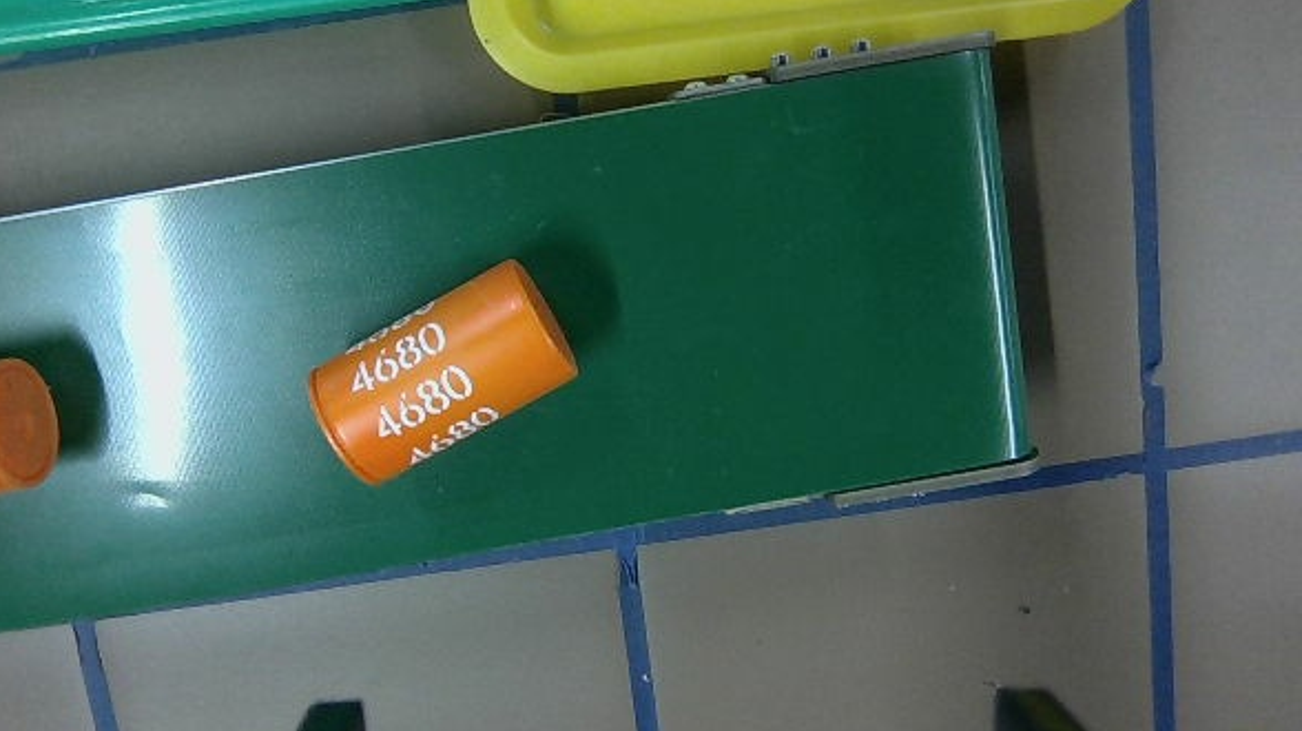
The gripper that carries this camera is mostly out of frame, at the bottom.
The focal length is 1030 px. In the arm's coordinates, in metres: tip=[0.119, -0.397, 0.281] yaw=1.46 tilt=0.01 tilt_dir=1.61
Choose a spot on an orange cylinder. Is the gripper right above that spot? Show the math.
Orange cylinder: pixel (477, 353)
Where the gripper would land: (623, 439)
Gap right in the image: about -0.049 m
Gap up in the image: about 0.037 m
Image right, in the arm's axes = (cos(yaw), sin(yaw)) = (cos(1.46), sin(1.46)) = (0.111, 0.994)
Image up, in the arm's axes = (-sin(yaw), cos(yaw)) = (-0.994, 0.111)
Move = gap right * image right + gap up * image up = -0.049 * (0.111, 0.994) + 0.037 * (-0.994, 0.111) = (-0.042, -0.045) m
Goal = tip + move = (0.119, -0.397) + (-0.042, -0.045) = (0.077, -0.442) m
Length of the move = sqrt((-0.042)^2 + (-0.045)^2) = 0.062 m
Lined up (within 0.02 m)? 0.062 >= 0.02, so no
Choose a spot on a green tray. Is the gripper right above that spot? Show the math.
Green tray: pixel (773, 271)
Where the gripper would land: (623, 439)
Gap right in the image: about 0.055 m
Gap up in the image: about 0.060 m
Image right, in the arm's axes = (cos(yaw), sin(yaw)) = (cos(1.46), sin(1.46)) = (0.111, 0.994)
Image up, in the arm's axes = (-sin(yaw), cos(yaw)) = (-0.994, 0.111)
Move = gap right * image right + gap up * image up = 0.055 * (0.111, 0.994) + 0.060 * (-0.994, 0.111) = (-0.054, 0.061) m
Goal = tip + move = (0.119, -0.397) + (-0.054, 0.061) = (0.065, -0.336) m
Length of the move = sqrt((-0.054)^2 + 0.061^2) = 0.081 m
Lined up (within 0.02 m)? 0.081 >= 0.02, so no
